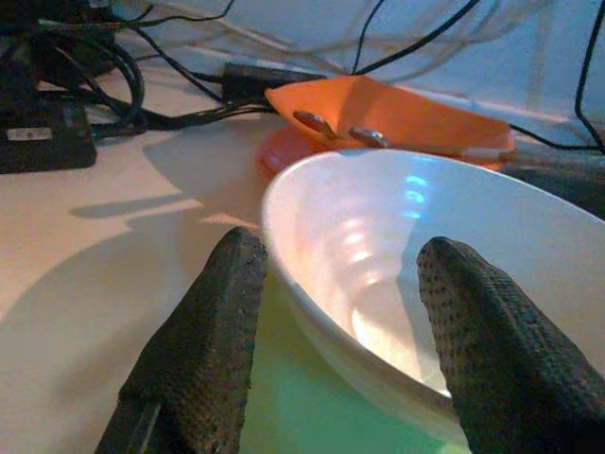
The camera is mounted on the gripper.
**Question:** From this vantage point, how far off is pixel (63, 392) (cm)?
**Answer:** Around 14.6 cm

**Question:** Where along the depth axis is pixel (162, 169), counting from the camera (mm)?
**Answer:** Around 294 mm

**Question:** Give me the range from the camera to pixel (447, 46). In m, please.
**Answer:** Around 0.480 m

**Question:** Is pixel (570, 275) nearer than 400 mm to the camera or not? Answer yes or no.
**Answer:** Yes

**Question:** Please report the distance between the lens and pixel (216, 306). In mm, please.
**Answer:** Around 67 mm

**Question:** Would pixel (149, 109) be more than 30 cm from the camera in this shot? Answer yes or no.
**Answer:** Yes

